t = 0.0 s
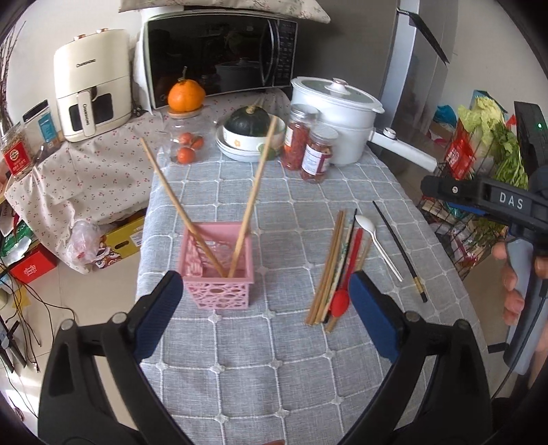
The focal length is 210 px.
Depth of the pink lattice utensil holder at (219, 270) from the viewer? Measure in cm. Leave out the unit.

24.0

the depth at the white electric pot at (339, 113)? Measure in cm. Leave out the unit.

38.2

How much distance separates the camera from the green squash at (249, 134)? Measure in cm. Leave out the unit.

43.5

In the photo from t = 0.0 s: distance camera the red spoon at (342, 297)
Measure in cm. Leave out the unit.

25.9

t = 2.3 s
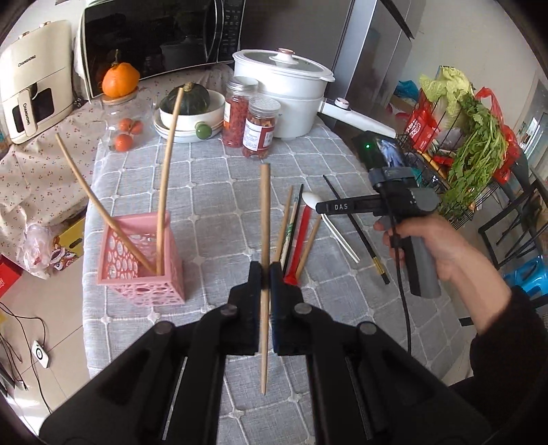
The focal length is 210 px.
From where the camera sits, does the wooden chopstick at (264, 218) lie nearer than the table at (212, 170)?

yes

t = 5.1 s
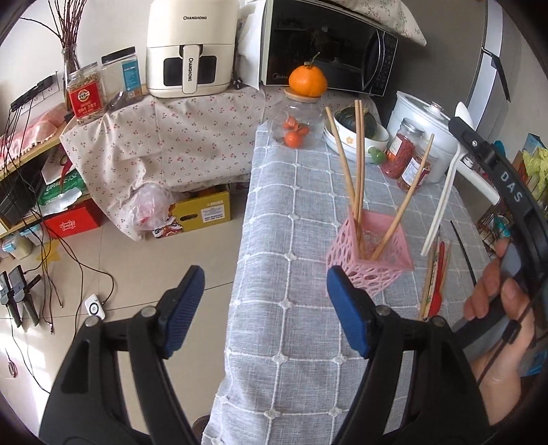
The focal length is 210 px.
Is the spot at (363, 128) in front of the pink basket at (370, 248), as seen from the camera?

yes

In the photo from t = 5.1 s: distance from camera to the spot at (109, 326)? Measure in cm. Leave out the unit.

6.1

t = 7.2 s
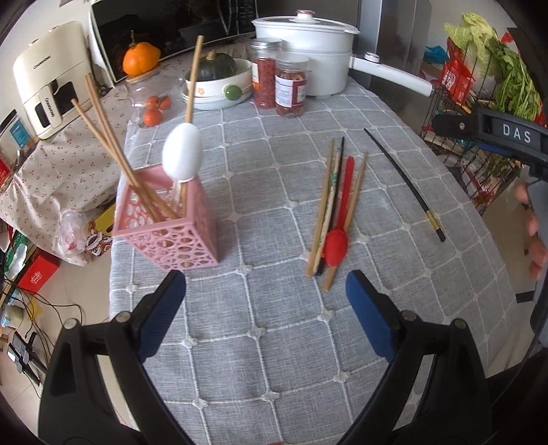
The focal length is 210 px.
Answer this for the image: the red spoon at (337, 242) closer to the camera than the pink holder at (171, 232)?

no

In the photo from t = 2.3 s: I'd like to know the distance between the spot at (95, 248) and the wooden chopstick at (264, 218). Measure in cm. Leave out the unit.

27.5

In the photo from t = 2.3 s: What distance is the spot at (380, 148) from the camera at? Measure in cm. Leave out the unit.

20.0

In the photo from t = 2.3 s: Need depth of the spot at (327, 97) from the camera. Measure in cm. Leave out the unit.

57.9

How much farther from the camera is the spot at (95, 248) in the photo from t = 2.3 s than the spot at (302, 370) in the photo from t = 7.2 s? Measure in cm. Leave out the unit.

8.1

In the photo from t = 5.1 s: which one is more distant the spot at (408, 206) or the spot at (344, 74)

spot at (344, 74)

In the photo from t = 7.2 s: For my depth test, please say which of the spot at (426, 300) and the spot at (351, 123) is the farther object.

spot at (351, 123)

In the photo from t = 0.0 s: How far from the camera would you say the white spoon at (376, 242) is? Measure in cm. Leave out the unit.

34.4

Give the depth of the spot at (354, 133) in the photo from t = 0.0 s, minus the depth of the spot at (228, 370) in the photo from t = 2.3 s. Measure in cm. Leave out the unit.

22.8

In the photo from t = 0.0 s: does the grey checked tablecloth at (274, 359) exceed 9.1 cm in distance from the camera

yes

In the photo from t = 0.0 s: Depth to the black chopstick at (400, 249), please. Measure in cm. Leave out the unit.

33.5

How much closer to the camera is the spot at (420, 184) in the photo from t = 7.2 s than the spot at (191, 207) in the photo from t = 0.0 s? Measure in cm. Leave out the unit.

10.1

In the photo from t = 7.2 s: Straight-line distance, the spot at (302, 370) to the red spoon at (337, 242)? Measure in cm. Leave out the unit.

13.8

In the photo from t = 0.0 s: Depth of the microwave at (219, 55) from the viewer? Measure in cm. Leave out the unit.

41.7

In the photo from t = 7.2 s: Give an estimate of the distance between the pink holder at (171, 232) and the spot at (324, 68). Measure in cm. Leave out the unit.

39.9

